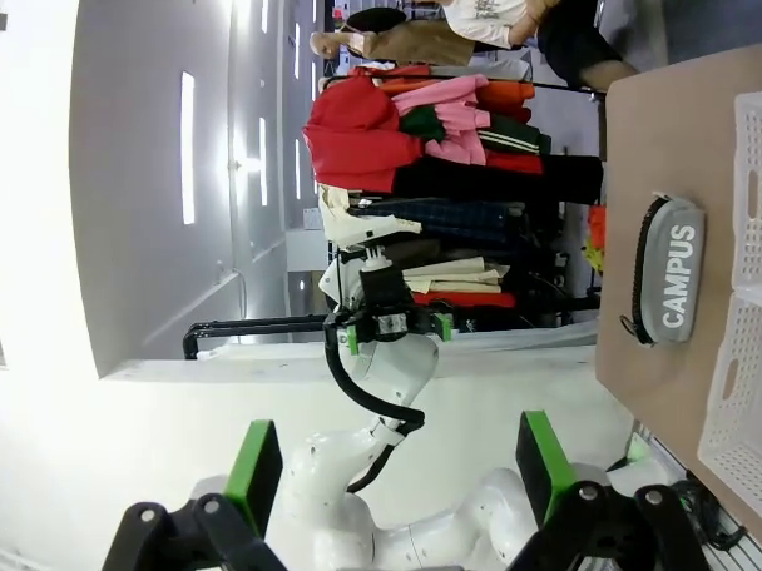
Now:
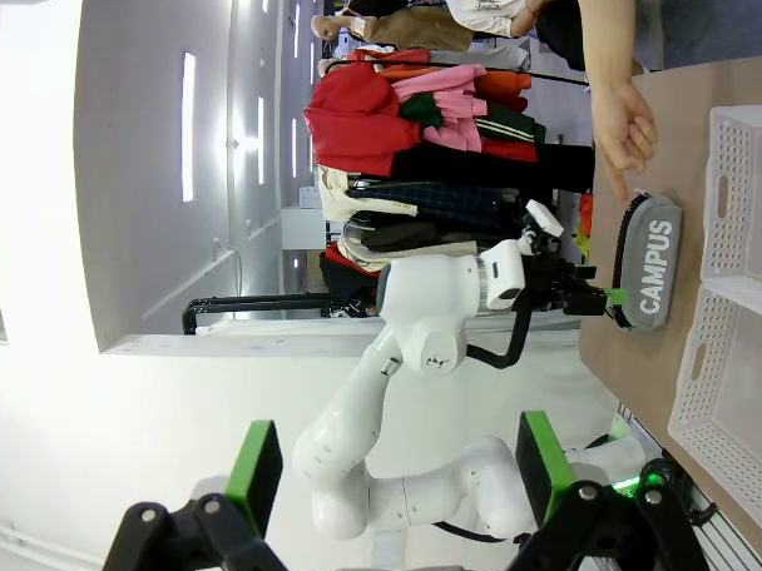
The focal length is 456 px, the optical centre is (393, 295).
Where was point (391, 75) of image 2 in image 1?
[391, 89]
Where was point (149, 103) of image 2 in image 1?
[147, 124]
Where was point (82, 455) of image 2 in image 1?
[84, 481]
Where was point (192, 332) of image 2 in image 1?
[193, 357]
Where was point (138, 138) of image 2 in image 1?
[136, 160]
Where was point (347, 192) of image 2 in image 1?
[349, 210]
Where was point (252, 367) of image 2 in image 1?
[255, 392]
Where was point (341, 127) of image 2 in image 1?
[340, 143]
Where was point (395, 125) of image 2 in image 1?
[396, 140]
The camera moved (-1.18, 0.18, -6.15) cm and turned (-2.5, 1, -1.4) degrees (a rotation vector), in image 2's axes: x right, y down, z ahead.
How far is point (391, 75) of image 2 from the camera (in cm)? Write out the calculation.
In image 1: (391, 89)
Lens distortion: too large to triangulate
Depth by eye ≈ 165.7 cm
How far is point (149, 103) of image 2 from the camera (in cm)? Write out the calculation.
In image 1: (147, 124)
Lens distortion: too large to triangulate
Depth by eye ≈ 220.0 cm
